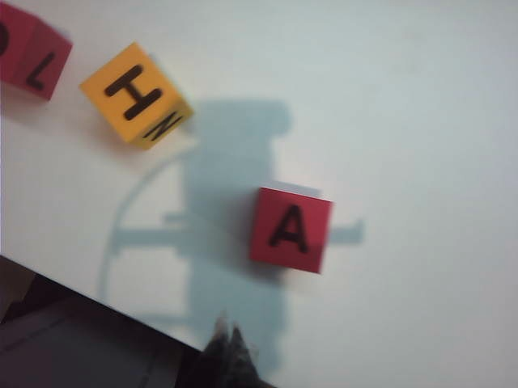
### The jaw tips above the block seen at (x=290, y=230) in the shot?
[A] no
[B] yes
A

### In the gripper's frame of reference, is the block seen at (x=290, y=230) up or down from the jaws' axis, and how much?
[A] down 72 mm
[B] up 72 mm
A

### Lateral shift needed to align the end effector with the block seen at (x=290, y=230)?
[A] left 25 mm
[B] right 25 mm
B

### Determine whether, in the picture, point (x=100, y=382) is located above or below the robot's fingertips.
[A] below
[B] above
A

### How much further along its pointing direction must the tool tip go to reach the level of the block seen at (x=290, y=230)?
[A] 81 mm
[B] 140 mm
B

